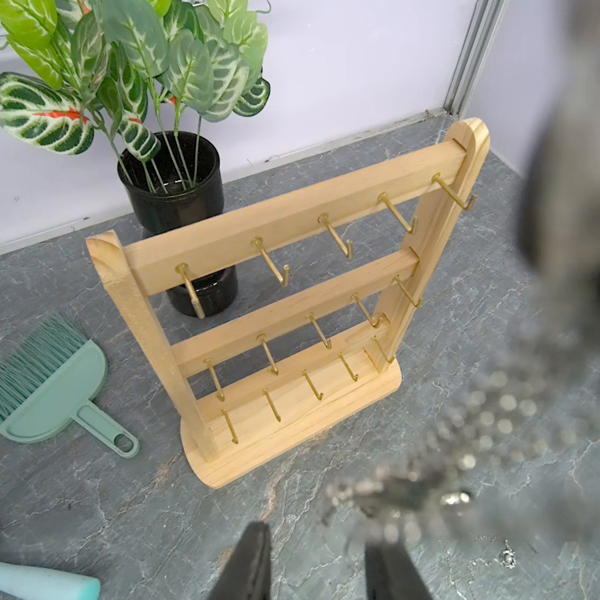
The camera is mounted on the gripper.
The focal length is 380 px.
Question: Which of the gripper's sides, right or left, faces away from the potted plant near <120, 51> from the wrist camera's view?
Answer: Right.

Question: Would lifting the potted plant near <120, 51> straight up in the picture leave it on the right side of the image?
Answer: No.

